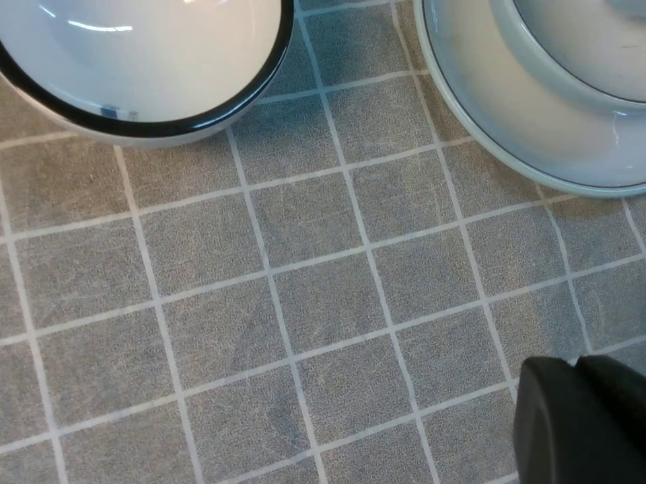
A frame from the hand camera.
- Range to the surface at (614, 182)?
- Around 12 in.
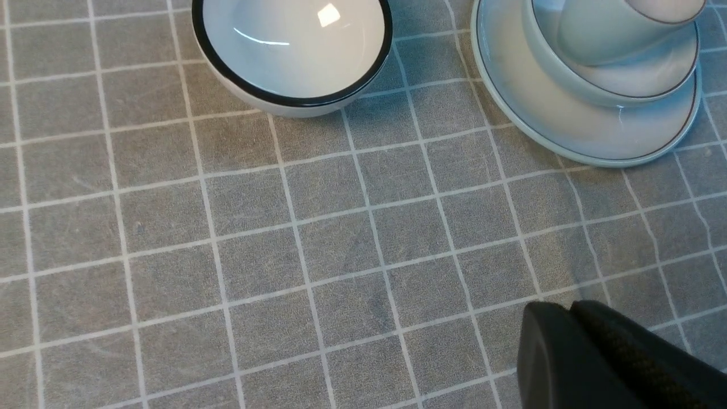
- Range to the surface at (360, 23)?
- Around 12 in.
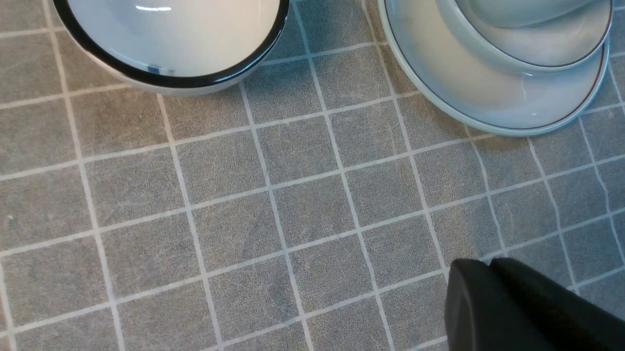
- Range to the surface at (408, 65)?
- Around 11 in.
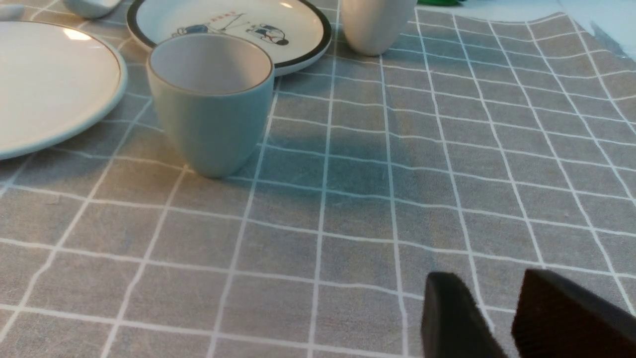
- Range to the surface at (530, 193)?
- Around 14 in.
